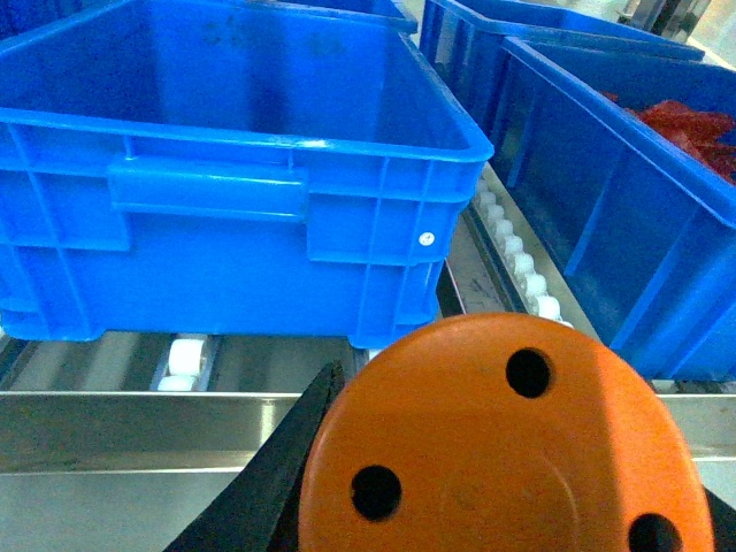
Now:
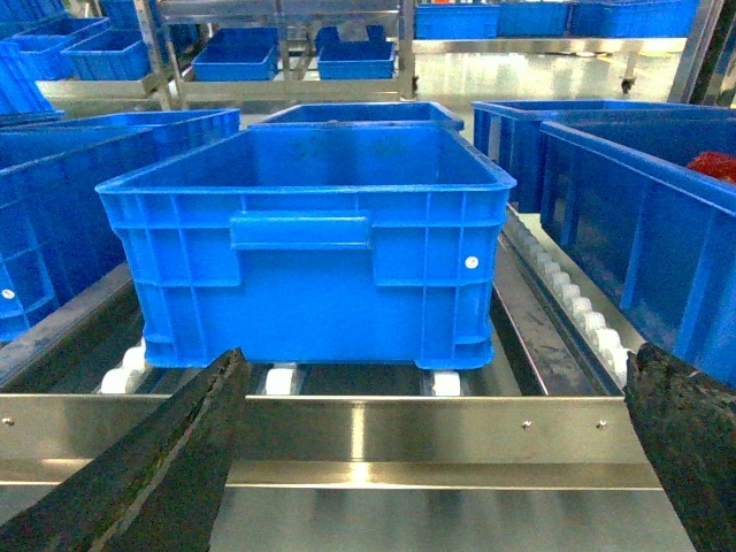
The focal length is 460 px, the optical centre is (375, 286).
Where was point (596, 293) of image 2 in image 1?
[537, 248]
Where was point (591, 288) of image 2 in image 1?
[533, 240]
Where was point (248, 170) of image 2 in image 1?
[143, 58]
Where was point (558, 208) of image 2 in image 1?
[508, 141]
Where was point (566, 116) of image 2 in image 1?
[532, 34]
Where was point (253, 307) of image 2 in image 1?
[149, 275]
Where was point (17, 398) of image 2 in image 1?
out of view
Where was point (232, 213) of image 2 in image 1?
[111, 157]
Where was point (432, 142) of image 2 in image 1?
[380, 44]
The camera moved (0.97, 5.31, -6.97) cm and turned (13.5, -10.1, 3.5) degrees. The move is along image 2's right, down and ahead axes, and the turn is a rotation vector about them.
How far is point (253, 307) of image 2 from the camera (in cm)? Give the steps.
In image 1: (149, 275)
Lens distortion: small
Corrected for the turn = (149, 275) rotated by (-13.5, 10.1, -3.5) degrees = (242, 393)
Shift in y = 393 - 307 = 86 px
Pixels from centre = 393 - 286 = 107 px
Depth = (focal length * move down - pixels from centre * move ahead) / shift = (460 * 5.31 - 107 * (-6.97)) / 86 = (2442.6 - (-745.79)) / 86 = 3188.39 / 86 = 37.1 cm
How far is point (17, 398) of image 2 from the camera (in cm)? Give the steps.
In image 1: out of view, so can't triangulate
Estimated depth ~ 34.2 cm
